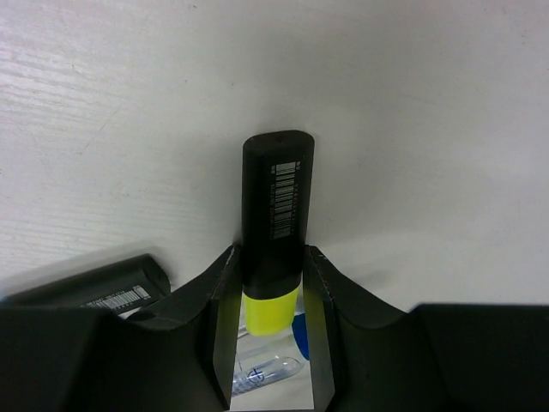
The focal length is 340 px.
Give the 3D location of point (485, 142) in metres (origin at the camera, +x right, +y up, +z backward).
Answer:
(0.081, 0.023, -0.127)

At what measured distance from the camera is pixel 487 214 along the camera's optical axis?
0.154 metres

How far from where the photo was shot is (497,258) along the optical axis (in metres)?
0.178

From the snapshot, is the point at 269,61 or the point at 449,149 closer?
the point at 269,61

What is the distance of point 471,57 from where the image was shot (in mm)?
104

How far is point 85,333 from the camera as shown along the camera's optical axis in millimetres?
32

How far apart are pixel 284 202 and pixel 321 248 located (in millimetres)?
47

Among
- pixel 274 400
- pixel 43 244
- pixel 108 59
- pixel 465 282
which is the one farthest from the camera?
pixel 274 400

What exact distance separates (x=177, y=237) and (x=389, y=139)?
0.090 m

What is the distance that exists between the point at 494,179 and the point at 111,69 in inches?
5.83

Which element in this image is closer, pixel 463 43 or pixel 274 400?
pixel 463 43

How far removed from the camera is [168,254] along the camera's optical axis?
144mm

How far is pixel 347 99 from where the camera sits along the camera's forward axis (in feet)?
0.356

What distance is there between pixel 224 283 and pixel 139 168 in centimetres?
5.0

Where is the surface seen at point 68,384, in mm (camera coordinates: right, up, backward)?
(-18, -16, -30)

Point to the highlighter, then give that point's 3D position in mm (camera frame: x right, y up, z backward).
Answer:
(274,196), at (1, 3, -113)

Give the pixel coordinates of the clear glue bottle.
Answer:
[266, 367]

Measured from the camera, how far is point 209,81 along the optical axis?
9.9cm

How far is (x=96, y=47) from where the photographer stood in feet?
0.293
